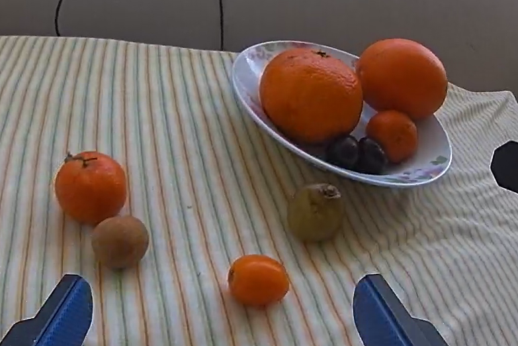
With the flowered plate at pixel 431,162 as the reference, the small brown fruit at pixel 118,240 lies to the left in the picture.
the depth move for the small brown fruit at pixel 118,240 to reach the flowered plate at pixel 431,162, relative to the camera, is farther
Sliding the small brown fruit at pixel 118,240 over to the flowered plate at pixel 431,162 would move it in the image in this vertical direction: up.
